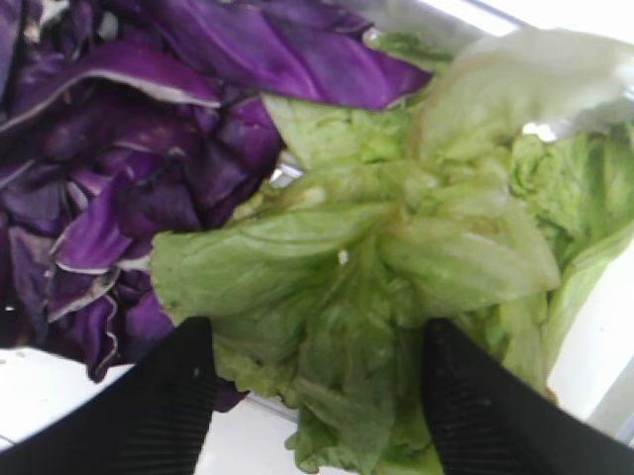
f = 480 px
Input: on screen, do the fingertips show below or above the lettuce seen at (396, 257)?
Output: below
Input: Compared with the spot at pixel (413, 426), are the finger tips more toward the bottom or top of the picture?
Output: top
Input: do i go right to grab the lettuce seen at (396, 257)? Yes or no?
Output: yes
